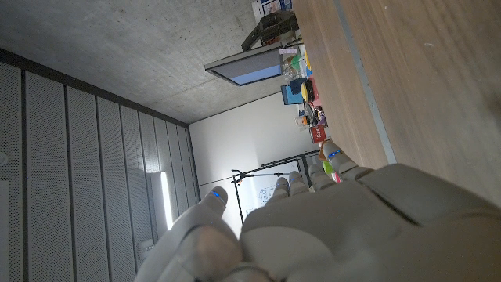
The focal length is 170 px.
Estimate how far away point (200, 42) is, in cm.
131.4
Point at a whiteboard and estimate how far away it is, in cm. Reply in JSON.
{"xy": [256, 188], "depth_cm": 204.4}
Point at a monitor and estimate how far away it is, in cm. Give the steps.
Position in the image: (253, 66)
Edge pixels: (217, 75), (281, 58)
Size in pixels = √((281 - 217)² + (75 - 58)²) = 66 px
True size ≈ 35.1 cm
Distance from the camera = focal length · true size / size in pixels = 170 · 35.1 / 66 = 90.4 cm
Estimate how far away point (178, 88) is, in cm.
178.3
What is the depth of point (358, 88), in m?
0.25
